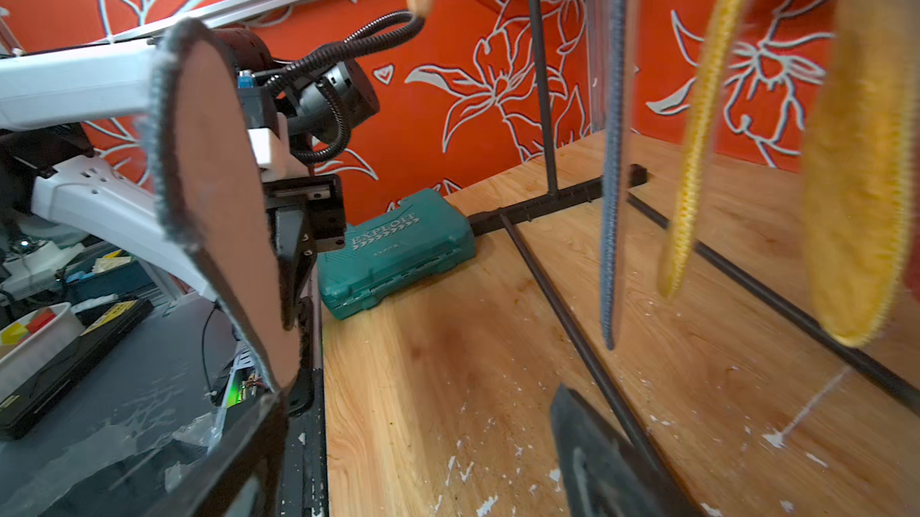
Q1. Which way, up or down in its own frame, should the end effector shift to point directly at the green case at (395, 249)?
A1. down

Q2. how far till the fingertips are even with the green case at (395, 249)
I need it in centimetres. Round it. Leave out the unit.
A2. 38

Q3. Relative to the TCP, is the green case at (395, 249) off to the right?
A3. nope

